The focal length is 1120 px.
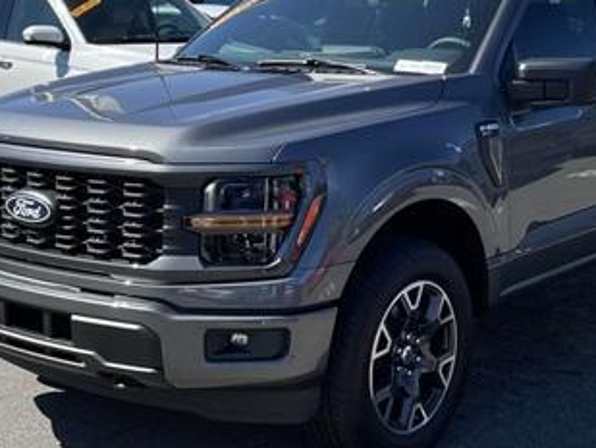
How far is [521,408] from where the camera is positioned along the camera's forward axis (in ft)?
15.8

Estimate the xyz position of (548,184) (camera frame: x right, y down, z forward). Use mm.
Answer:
(1085, -170, 4799)

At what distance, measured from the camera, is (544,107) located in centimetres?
474

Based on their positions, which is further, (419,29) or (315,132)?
(419,29)

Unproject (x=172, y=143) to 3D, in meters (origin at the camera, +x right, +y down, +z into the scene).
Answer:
(-0.41, -0.27, 3.71)

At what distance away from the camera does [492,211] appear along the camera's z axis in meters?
4.46

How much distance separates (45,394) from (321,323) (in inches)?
68.0

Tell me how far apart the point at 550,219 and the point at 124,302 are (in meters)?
2.04

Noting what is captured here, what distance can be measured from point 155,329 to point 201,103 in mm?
900

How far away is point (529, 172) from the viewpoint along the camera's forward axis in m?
4.66

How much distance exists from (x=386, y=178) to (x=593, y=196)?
5.28ft

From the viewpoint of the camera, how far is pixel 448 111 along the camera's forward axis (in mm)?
4297

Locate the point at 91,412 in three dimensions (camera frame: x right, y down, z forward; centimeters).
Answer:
(-86, 78, 479)

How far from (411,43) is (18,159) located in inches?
69.1

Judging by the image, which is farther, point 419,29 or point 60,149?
point 419,29

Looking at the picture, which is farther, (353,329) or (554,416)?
(554,416)

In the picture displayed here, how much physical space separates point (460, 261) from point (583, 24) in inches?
59.2

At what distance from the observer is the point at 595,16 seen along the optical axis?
5373 mm

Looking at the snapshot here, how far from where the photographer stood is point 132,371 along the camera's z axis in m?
3.73

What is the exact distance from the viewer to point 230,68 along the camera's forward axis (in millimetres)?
4924

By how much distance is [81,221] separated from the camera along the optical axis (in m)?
3.88
